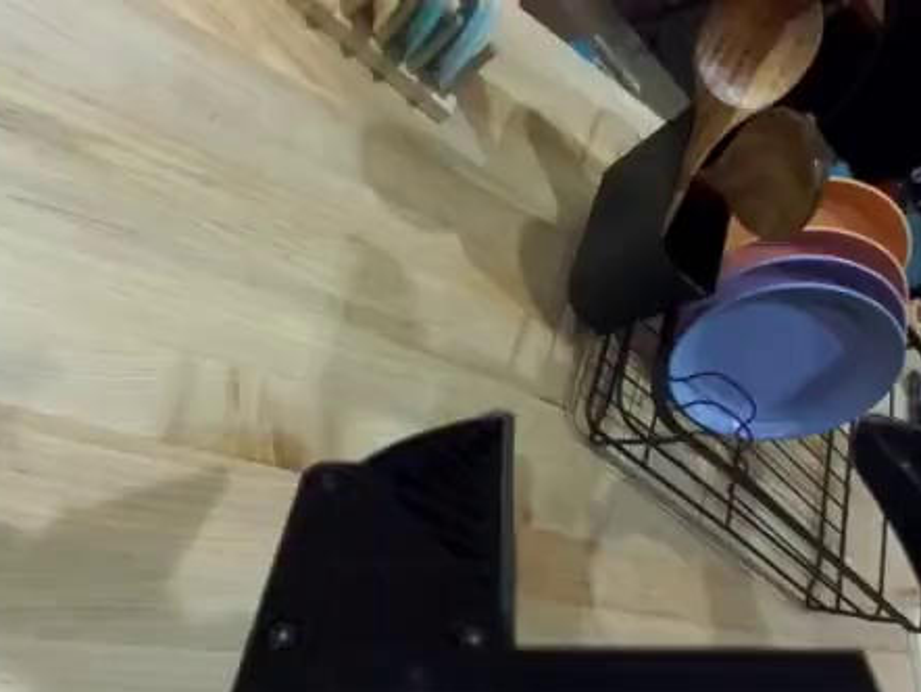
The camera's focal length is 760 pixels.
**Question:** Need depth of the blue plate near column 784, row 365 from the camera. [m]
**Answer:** Depth: 0.625 m.

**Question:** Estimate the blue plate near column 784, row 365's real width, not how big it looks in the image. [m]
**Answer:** 0.174 m or so.

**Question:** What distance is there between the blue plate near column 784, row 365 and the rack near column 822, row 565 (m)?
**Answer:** My estimate is 0.243 m.

